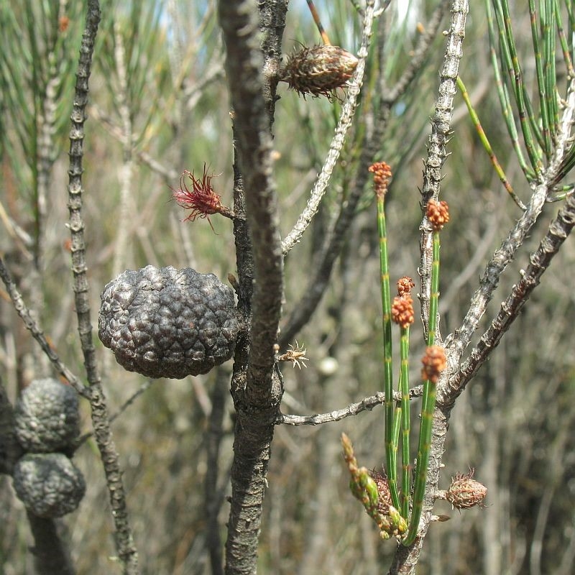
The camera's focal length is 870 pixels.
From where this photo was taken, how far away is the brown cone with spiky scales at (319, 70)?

The brown cone with spiky scales at (319, 70) sits about 15.8 centimetres away.

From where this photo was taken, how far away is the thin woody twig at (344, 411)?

The thin woody twig at (344, 411) sits about 16.4 centimetres away.

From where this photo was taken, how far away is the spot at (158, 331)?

The spot at (158, 331) sits about 16.2 centimetres away.

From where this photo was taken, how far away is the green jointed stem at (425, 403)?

The green jointed stem at (425, 403) sits about 14.3 centimetres away.

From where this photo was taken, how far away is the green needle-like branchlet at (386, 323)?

The green needle-like branchlet at (386, 323) sits about 15.4 centimetres away.

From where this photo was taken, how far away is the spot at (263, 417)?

The spot at (263, 417) sits about 16.3 centimetres away.

